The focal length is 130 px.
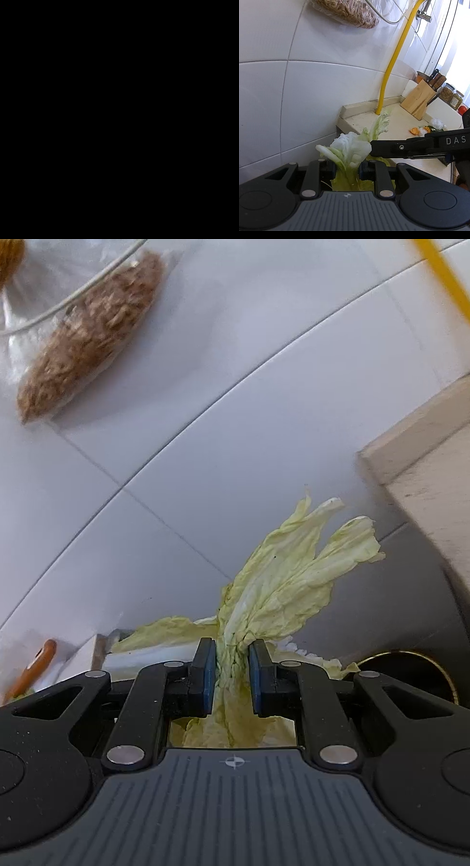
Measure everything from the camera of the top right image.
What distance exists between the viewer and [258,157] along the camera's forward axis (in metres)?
0.26

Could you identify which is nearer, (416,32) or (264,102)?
(264,102)

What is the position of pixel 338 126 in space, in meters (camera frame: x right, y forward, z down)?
(-0.054, 0.452, 0.039)

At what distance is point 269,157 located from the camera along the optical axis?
0.952ft

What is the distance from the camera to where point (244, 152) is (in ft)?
0.71

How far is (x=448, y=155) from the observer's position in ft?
0.41

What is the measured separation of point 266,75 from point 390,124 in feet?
1.54

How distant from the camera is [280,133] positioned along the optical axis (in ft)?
0.94

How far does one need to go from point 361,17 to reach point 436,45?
890mm

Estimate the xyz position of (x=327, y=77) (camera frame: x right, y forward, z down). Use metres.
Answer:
(-0.064, 0.303, -0.092)

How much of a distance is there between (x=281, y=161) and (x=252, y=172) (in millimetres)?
100

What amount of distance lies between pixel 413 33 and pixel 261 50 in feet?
1.98

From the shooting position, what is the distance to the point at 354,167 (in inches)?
4.59

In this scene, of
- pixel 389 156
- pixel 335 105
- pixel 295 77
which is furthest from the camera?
pixel 335 105

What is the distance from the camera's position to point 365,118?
490 mm

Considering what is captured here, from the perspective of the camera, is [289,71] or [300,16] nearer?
[300,16]

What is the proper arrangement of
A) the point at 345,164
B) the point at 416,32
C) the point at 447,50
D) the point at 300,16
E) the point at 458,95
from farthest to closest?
the point at 447,50
the point at 458,95
the point at 416,32
the point at 300,16
the point at 345,164

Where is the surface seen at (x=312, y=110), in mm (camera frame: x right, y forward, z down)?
(-109, 328, -14)

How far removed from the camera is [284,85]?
0.23 metres

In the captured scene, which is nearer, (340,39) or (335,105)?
(340,39)

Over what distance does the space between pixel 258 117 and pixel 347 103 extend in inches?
10.87

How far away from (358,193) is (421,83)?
76.1 centimetres

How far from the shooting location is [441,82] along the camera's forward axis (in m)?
0.59
